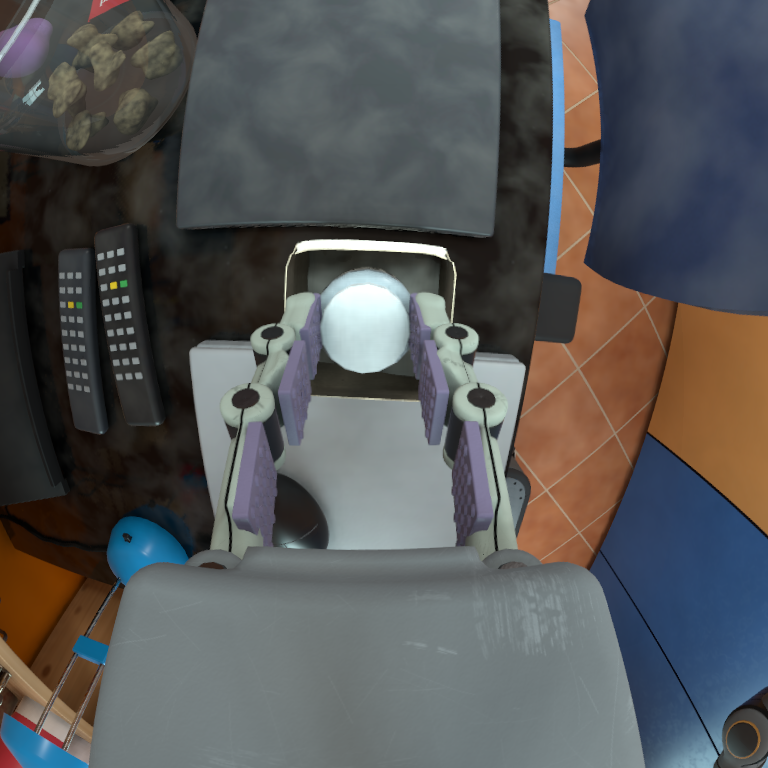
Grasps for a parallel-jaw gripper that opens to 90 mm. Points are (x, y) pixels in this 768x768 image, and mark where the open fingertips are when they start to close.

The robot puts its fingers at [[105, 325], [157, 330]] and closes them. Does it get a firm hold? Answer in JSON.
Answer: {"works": true}

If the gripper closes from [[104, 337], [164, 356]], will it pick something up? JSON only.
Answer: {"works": true}

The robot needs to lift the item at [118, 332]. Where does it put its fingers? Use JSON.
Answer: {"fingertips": [[106, 349], [163, 341]]}

